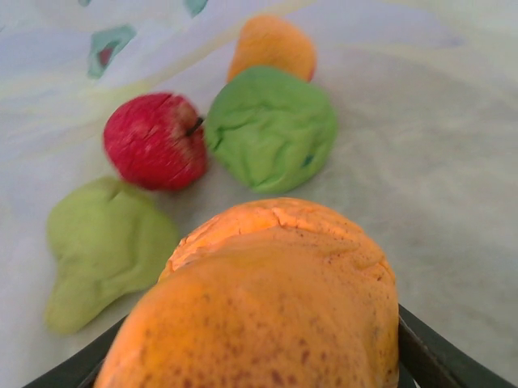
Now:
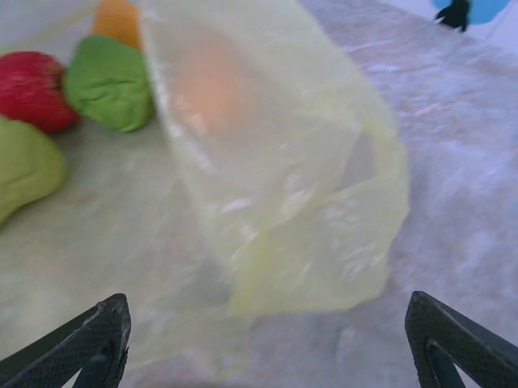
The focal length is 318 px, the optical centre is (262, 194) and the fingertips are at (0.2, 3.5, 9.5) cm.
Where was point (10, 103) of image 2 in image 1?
[129, 160]
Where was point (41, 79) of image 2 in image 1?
[165, 128]
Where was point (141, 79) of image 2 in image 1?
[305, 109]
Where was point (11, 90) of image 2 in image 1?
[131, 145]
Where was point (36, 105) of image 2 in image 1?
[155, 162]
